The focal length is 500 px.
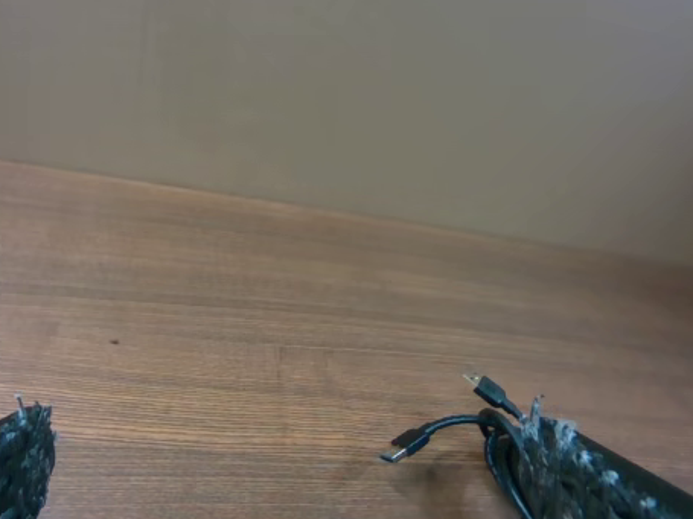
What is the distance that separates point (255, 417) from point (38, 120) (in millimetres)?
433

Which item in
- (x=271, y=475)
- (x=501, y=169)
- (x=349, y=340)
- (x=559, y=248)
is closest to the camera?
(x=271, y=475)

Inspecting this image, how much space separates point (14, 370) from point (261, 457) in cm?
16.5

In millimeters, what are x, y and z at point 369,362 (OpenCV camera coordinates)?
(17, 83, 398)

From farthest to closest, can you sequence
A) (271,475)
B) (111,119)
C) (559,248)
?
(559,248) → (111,119) → (271,475)

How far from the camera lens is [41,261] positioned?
0.391 m

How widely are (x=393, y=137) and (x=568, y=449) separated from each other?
560 millimetres

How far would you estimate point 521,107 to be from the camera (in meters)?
0.628

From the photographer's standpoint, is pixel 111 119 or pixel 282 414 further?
pixel 111 119

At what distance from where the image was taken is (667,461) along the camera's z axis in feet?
1.304

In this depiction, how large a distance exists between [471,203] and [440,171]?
69mm

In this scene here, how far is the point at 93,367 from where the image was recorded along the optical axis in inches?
12.23

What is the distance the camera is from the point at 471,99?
24.03 inches

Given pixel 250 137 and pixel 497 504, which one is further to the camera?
pixel 250 137

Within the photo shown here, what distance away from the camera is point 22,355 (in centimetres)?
30.2

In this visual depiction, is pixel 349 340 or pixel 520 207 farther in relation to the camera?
pixel 520 207

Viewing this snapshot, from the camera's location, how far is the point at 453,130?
62.7cm

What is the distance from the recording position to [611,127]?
0.668 m

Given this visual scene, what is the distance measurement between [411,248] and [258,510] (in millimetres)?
398

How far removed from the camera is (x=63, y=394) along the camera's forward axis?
286 millimetres

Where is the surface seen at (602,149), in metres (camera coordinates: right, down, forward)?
(0.332, -0.144, 0.683)

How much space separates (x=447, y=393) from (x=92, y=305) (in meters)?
0.284

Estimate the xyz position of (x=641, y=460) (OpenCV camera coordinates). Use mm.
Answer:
(219, 150, 389)
